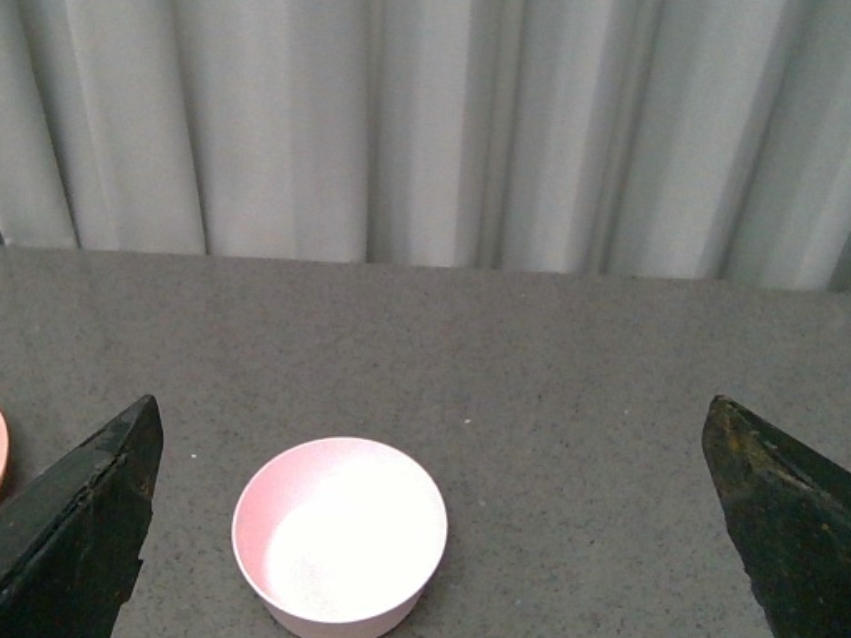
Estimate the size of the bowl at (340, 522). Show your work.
Real size ≈ 12.2 cm
Opposite edges: (282, 624), (389, 447)
Apparent size = √((389 - 282)² + (624 - 447)²) = 207 px
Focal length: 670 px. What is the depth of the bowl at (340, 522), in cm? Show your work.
Depth = focal length × real size / apparent size = 670 × 12.2 / 207 = 39.5 cm
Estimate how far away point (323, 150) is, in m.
0.653
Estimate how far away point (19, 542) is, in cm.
6.9
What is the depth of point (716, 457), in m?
0.097
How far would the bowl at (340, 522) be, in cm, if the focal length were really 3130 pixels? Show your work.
Depth = focal length × real size / apparent size = 3130 × 12.2 / 207 = 184.5 cm
